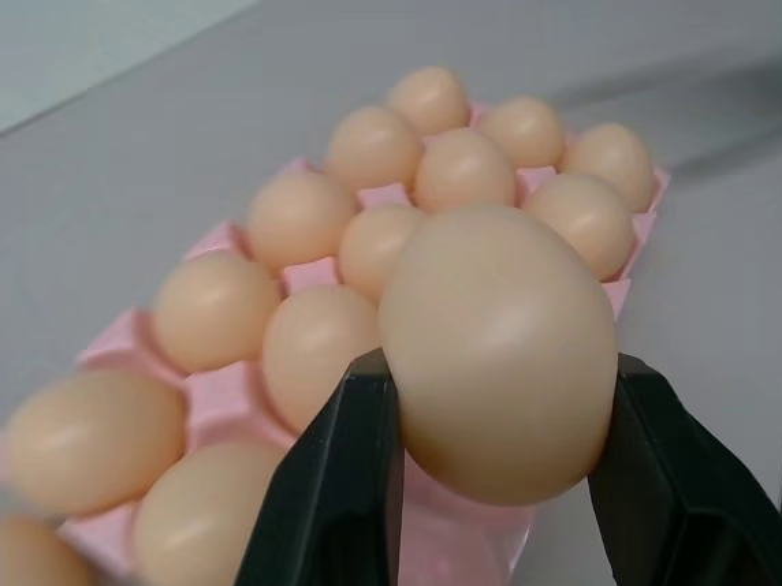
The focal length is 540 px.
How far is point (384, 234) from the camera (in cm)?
17.2
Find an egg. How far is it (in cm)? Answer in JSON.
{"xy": [92, 437], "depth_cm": 13.4}
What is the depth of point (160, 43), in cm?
35.1
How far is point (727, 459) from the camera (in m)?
0.068
